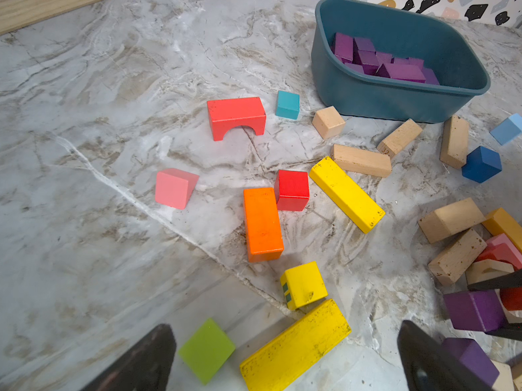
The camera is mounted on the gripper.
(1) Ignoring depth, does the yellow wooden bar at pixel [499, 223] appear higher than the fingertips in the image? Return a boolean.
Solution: true
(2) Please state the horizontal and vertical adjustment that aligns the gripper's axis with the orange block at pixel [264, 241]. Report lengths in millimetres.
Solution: left by 18 millimetres, down by 21 millimetres
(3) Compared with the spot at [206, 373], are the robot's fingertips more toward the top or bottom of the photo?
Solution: top
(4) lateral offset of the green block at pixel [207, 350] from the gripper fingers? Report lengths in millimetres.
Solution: left by 58 millimetres
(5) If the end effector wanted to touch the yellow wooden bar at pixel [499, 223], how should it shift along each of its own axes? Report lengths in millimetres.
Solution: right by 259 millimetres, down by 53 millimetres, forward by 171 millimetres
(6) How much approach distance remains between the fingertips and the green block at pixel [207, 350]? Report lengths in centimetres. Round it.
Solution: ~4 centimetres
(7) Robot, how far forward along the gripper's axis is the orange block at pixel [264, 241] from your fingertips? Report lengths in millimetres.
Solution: ~91 millimetres
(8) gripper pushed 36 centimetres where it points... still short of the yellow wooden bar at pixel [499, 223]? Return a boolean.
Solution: false
